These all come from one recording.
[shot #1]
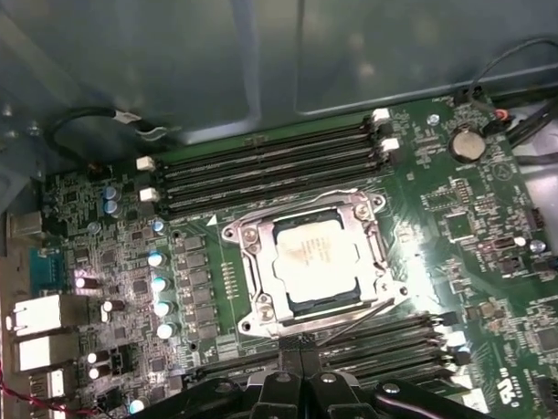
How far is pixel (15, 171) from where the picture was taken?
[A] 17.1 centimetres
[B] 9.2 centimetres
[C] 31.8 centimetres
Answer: A
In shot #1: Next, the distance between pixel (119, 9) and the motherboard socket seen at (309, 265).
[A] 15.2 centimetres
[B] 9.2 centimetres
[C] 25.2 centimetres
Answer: A
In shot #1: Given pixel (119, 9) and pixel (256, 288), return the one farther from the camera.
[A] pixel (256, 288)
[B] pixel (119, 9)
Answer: A
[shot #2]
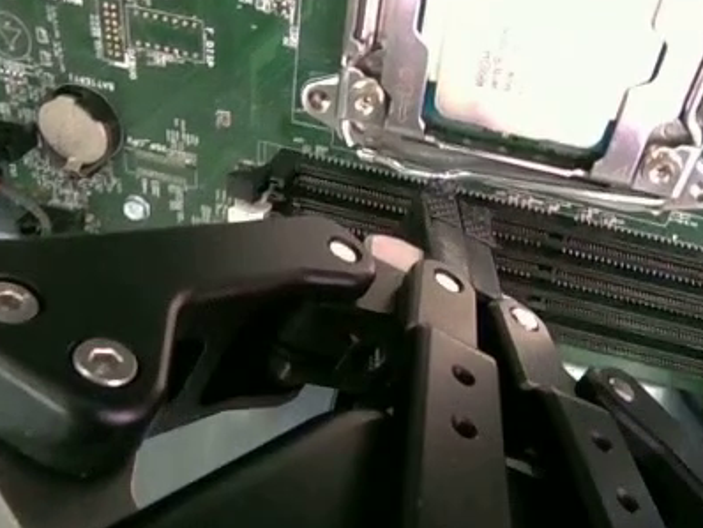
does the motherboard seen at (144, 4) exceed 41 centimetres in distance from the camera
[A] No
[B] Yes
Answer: A
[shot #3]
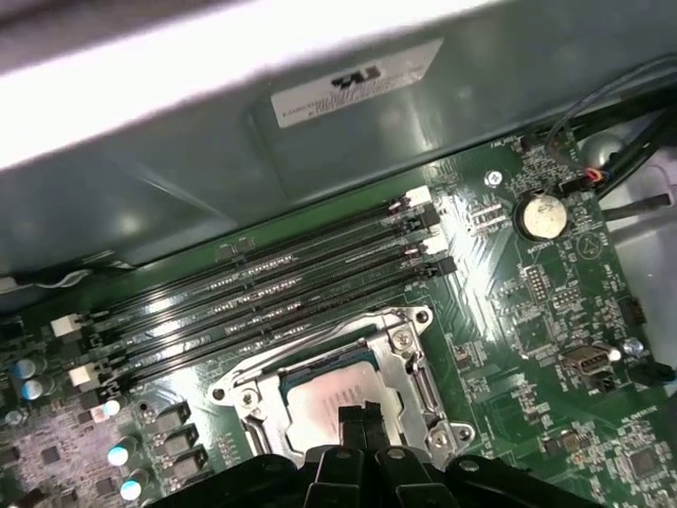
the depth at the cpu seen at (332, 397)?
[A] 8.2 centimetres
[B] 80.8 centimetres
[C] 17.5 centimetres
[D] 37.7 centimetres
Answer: C
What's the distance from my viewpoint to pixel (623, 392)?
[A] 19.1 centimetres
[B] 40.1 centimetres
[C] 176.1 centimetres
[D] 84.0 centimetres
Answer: A
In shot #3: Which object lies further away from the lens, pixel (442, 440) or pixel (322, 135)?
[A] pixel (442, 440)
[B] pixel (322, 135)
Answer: A
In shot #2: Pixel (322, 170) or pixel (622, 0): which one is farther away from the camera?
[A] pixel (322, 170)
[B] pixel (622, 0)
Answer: A
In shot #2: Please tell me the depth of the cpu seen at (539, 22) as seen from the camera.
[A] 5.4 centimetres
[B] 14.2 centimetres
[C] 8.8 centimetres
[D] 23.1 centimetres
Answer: B
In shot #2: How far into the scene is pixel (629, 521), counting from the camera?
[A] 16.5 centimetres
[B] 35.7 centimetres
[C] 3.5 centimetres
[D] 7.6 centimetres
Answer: D
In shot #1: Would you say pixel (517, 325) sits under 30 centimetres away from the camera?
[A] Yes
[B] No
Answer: A
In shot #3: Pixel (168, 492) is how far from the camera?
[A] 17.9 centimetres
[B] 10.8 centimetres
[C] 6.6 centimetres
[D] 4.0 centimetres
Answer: A
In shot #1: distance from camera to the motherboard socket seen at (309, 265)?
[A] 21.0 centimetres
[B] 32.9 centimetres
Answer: A
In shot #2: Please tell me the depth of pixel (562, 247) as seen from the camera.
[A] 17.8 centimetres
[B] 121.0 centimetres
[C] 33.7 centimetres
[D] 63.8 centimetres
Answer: A
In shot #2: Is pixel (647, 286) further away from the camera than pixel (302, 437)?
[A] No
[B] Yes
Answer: B
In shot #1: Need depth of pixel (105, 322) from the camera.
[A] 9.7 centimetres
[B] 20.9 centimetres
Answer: B
